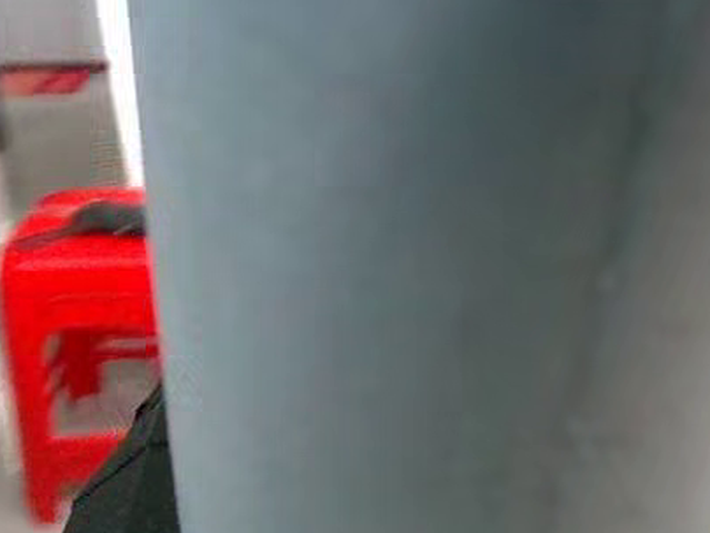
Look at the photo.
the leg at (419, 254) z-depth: 0.047 m
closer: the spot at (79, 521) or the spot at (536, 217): The spot at (536, 217)
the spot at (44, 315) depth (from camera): 0.954 m
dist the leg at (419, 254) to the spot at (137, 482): 0.040 m
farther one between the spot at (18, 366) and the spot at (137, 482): The spot at (18, 366)
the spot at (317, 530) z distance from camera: 0.056 m
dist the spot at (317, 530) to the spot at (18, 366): 1.044 m
